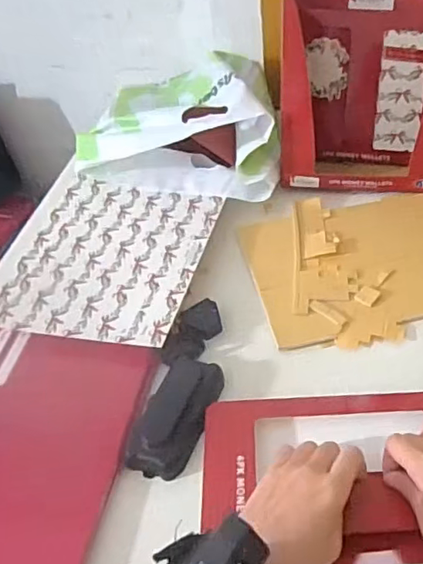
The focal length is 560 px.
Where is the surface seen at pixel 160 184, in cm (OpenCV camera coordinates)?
(-6.0, -12.1, 70.3)

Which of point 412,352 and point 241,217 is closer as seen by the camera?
point 412,352

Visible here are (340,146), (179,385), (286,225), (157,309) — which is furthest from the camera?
(340,146)

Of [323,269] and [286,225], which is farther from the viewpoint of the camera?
[286,225]

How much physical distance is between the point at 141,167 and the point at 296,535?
50.3cm

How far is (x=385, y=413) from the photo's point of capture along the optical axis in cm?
46.4

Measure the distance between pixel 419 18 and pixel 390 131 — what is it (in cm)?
13.6

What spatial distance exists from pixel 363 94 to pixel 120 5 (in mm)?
403

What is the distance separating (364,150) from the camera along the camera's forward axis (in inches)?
28.65

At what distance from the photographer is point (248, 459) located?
1.459 ft

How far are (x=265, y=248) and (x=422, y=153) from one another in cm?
22.3

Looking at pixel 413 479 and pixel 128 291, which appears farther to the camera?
pixel 128 291

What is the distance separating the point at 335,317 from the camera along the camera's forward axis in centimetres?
54.4

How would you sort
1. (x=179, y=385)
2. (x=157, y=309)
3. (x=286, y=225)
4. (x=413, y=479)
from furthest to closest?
(x=286, y=225), (x=157, y=309), (x=179, y=385), (x=413, y=479)

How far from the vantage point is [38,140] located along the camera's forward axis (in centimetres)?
102.7

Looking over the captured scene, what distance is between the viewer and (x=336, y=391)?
1.639 feet

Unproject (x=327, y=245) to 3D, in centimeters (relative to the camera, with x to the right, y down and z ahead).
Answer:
(13.3, -4.1, 61.6)

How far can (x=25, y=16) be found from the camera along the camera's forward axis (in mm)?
916

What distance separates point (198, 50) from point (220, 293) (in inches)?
17.93

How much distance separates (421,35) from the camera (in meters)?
0.645

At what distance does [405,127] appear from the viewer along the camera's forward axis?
0.695 metres

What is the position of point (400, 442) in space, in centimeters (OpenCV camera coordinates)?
(14.2, 12.0, 40.0)

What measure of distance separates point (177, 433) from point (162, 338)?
9.5 cm
